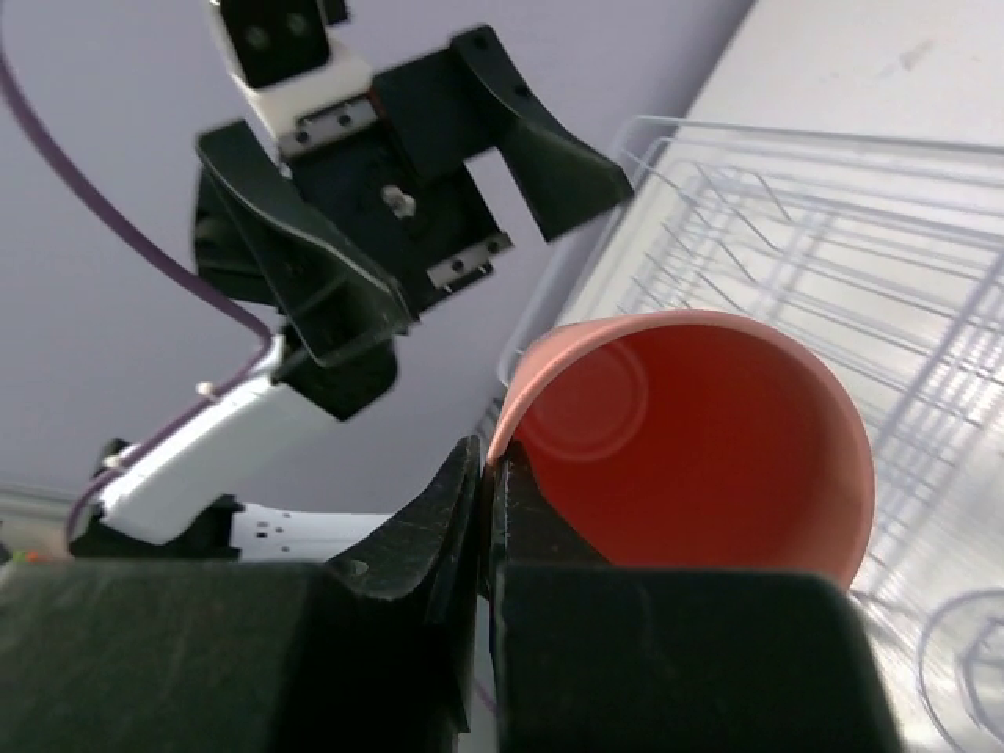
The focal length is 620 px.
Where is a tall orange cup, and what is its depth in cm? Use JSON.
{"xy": [692, 440], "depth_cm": 19.2}
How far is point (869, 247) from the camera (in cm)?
49.5
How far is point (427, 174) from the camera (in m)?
0.273
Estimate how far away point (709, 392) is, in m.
0.182
